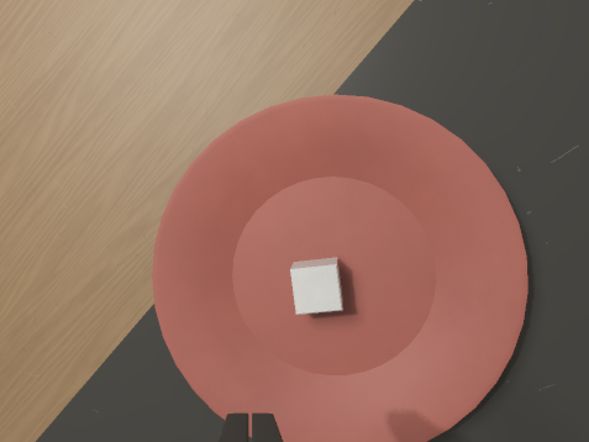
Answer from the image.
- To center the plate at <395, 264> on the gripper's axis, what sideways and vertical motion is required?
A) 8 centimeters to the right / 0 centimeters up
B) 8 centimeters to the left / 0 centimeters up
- A) 8 centimeters to the right / 0 centimeters up
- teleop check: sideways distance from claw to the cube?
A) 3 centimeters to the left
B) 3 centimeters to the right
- B) 3 centimeters to the right
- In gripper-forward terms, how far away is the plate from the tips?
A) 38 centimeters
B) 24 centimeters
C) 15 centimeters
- C) 15 centimeters
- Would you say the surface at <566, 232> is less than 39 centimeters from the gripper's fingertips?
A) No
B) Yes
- B) Yes
